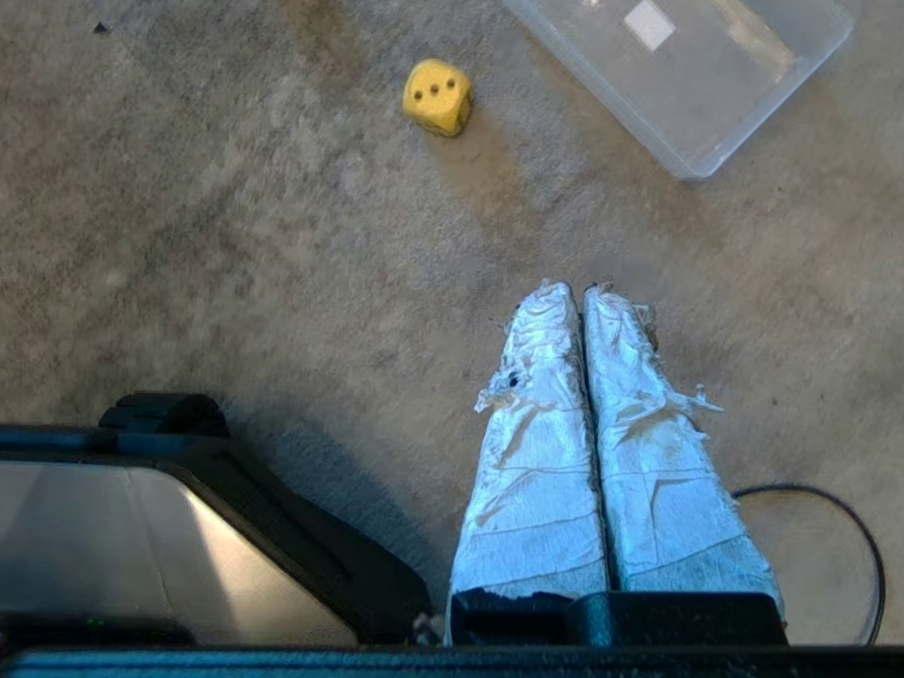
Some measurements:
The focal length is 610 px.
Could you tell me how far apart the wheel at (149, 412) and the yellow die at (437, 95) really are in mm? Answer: 358 millimeters
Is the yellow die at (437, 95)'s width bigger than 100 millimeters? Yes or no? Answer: no
